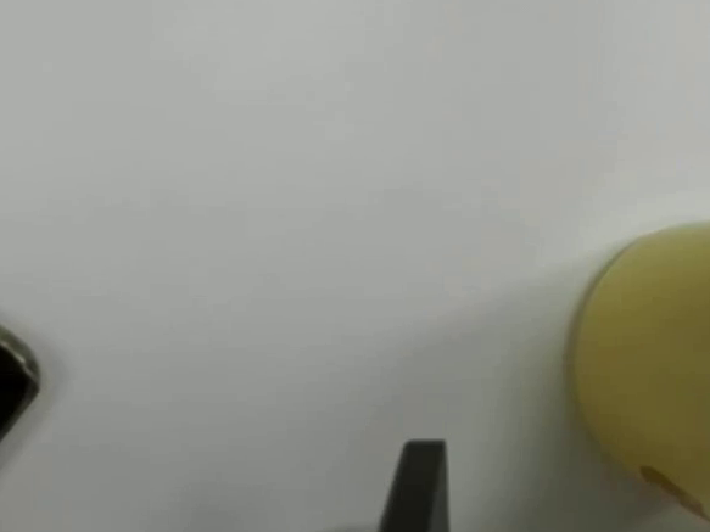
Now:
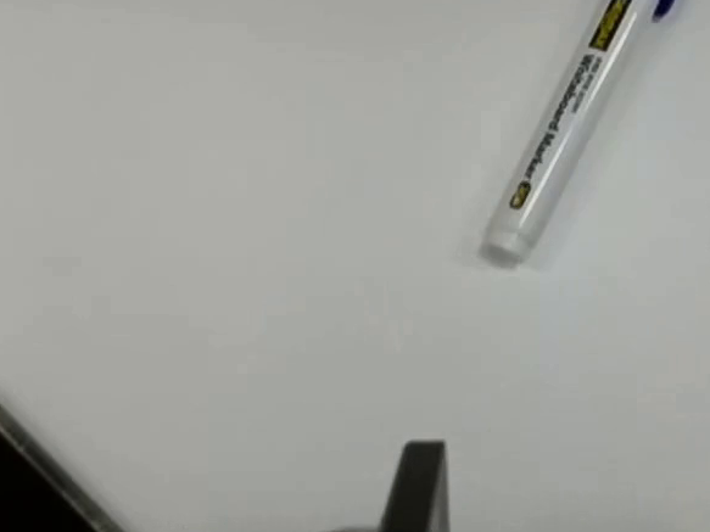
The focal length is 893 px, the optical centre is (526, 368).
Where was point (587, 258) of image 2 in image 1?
out of view
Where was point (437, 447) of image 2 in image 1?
on the gripper
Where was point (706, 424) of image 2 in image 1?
[572, 44]
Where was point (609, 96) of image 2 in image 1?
out of view
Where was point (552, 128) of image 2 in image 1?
out of view
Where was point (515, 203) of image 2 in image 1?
out of view
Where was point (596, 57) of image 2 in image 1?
out of view
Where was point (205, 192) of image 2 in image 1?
out of view
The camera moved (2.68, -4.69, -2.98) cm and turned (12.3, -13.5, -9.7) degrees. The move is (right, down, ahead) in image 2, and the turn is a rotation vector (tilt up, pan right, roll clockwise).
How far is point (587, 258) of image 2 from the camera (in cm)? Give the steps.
In image 1: out of view, so can't triangulate
Depth ≈ 28.3 cm
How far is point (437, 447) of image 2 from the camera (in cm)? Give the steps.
In image 1: it moves with the camera, so can't triangulate
Depth ≈ 14.8 cm
